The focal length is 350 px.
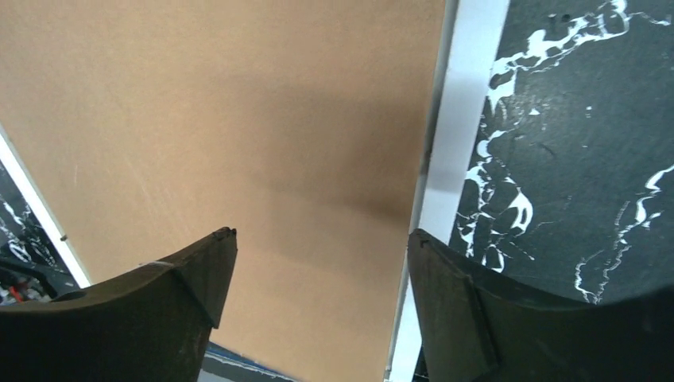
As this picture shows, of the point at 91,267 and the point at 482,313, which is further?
the point at 91,267

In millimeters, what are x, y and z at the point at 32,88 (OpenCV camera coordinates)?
(-203, -70, 227)

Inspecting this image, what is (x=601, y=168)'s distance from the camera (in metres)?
0.168

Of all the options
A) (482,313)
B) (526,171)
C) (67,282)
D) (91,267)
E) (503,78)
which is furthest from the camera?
(67,282)

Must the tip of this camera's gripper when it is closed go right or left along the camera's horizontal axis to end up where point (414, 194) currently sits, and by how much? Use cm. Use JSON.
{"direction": "right", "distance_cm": 5.0}

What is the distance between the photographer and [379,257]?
8.64 inches

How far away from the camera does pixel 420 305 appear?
12.9 cm

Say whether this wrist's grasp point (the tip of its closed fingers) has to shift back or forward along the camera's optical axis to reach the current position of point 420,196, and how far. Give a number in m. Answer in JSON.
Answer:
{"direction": "forward", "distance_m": 0.038}

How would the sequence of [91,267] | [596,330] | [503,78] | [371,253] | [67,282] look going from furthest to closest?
[67,282], [91,267], [371,253], [503,78], [596,330]

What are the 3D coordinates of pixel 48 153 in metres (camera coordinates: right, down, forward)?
(-0.217, -0.031, 0.256)

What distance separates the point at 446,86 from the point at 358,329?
193 millimetres

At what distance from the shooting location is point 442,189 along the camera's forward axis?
0.184m

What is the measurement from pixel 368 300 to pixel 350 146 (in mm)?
119

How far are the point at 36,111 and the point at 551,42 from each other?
1.032 ft

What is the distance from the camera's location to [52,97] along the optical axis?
0.226 m

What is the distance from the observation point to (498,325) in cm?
6.9

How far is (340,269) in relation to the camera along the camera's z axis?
0.236 metres

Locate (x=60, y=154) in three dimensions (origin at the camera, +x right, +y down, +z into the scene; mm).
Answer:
(-206, -30, 253)

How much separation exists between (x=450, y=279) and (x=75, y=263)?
37.9 cm

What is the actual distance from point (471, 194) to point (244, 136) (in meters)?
0.134

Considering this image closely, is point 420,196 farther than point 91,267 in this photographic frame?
No

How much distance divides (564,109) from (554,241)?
0.079 meters

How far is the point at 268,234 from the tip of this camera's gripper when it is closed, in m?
0.094

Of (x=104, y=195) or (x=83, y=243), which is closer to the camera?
(x=104, y=195)

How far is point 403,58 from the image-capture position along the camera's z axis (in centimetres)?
15.1

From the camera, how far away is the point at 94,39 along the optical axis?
19.2cm

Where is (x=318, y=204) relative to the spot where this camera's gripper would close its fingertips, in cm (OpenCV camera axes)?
(-0.4, -1.2, 6.0)
